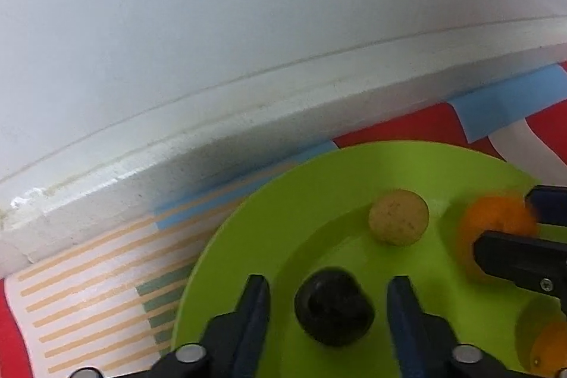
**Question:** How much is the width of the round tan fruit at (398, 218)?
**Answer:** Around 1.1 inches across.

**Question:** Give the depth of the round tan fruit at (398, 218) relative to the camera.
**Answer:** 6.4 inches from the camera.

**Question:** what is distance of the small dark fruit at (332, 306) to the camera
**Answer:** The small dark fruit at (332, 306) sits about 5.3 inches away.

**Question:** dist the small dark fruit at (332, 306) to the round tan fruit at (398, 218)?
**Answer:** Approximately 2.1 inches.

